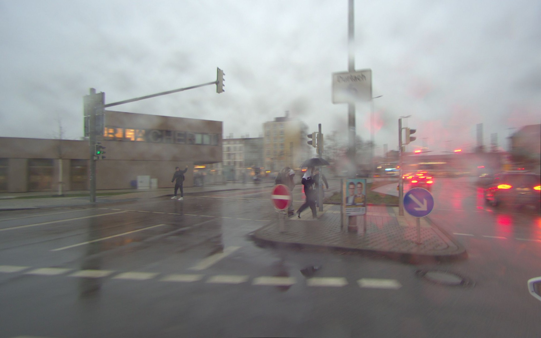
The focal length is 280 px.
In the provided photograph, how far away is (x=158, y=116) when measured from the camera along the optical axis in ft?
97.3

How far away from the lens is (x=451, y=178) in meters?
5.38

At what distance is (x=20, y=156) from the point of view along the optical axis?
23.9 metres

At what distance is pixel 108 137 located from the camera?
89.7 feet

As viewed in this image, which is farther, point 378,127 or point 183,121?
point 183,121

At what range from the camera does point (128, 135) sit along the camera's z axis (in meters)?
28.5

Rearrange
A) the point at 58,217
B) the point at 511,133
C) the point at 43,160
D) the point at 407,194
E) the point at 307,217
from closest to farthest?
the point at 407,194 → the point at 307,217 → the point at 58,217 → the point at 43,160 → the point at 511,133

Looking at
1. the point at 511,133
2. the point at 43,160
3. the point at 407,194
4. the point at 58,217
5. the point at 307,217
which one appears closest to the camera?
the point at 407,194

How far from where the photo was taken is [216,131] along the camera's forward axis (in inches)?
1307

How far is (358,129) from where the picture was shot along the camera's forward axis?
693 cm

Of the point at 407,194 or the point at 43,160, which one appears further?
the point at 43,160

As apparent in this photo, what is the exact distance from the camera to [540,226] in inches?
493

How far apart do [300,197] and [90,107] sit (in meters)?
14.9

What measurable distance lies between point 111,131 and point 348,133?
89.4ft

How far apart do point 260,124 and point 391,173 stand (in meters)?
3.14

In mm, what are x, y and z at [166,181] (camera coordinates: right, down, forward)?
(-11475, 1089, 30070)

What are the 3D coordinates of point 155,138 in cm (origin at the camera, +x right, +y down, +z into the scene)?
(-1242, -337, 2954)

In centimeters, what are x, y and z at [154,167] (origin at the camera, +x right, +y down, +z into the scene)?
(-1250, -33, 2946)

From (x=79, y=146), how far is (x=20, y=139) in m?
4.19

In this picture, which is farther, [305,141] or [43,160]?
[43,160]

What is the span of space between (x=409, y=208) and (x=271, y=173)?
3067 millimetres

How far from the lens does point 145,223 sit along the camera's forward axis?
28.8m

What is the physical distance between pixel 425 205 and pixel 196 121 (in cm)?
2936
